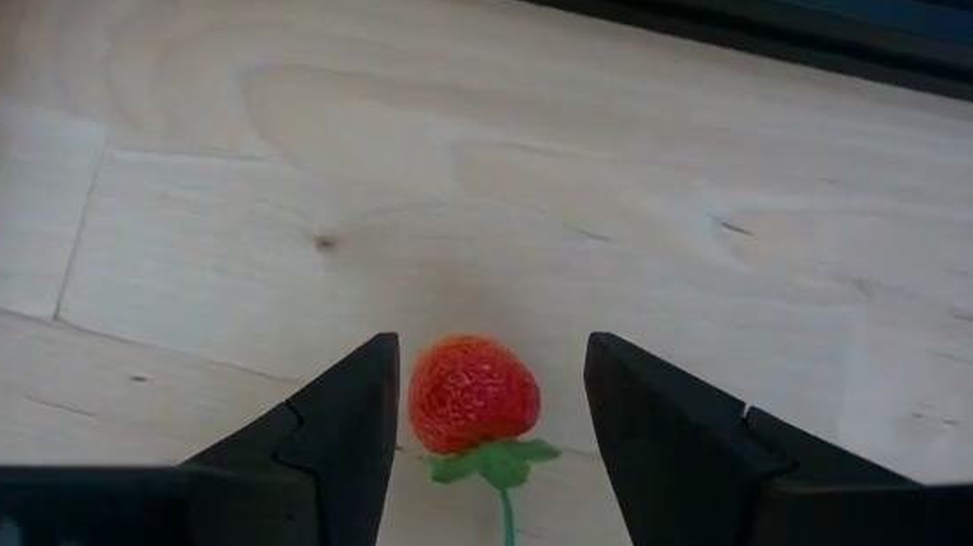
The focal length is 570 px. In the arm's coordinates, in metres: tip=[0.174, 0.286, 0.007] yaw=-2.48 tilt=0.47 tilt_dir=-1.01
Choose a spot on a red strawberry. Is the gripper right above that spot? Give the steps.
Red strawberry: at (474, 396)
Going straight down, the gripper lands at: (478, 358)
Offset right in the picture ≈ -0.001 m
Offset up in the picture ≈ -0.007 m
Picture right, in the arm's axes = (cos(yaw), sin(yaw)) = (cos(-2.48), sin(-2.48)) = (-0.789, -0.614)
Picture up, in the arm's axes = (-sin(yaw), cos(yaw)) = (0.614, -0.789)
Move = offset right × picture right + offset up × picture up = -0.001 × (-0.789, -0.614) + (-0.007) × (0.614, -0.789) = (-0.004, 0.006) m
New position = tip + move = (0.174, 0.286) + (-0.004, 0.006) = (0.170, 0.292) m
Length of the move = √((-0.004)² + 0.006²) = 0.007 m
Lined up (within 0.02 m)? 0.007 < 0.02, so yes
